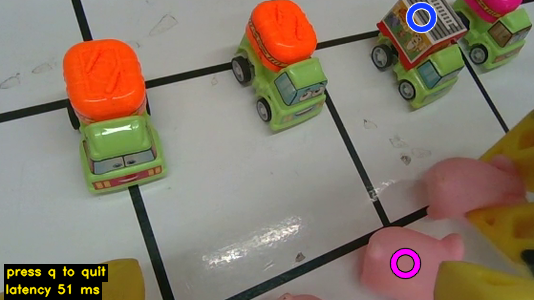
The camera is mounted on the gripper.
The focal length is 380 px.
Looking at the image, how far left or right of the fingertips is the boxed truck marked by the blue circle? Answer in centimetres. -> 6.4 cm right.
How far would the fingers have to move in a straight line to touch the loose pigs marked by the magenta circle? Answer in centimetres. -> 7.1 cm.
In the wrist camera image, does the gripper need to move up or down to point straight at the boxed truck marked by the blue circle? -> Up.
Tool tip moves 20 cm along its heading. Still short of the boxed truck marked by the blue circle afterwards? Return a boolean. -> False
